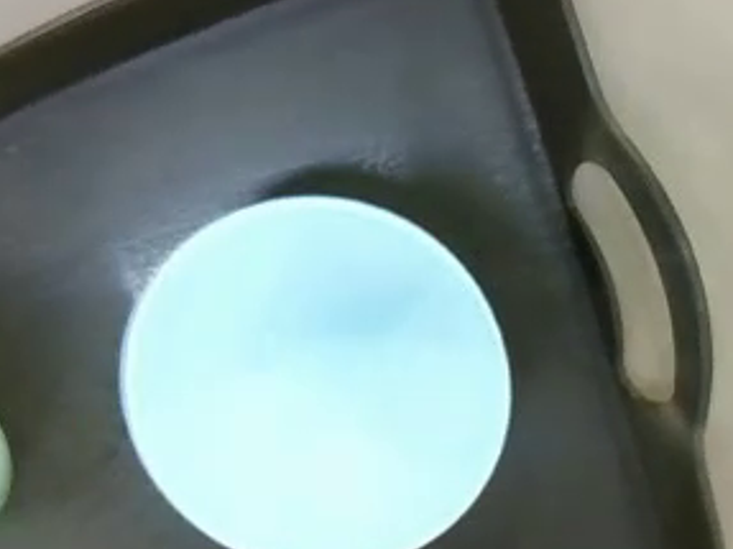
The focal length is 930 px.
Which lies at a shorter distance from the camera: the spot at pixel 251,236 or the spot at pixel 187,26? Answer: spot at pixel 251,236
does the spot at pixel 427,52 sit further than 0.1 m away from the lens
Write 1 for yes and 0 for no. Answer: 1
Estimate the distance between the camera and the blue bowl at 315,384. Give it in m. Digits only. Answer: 0.276
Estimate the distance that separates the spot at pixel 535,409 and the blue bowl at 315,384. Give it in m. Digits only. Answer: 0.087
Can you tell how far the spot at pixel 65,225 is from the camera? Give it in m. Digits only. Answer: 0.321
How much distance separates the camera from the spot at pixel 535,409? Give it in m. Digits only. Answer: 0.319
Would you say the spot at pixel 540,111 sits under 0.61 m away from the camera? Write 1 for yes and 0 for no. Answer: 1
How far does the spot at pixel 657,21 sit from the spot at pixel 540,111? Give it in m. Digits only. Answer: 0.051
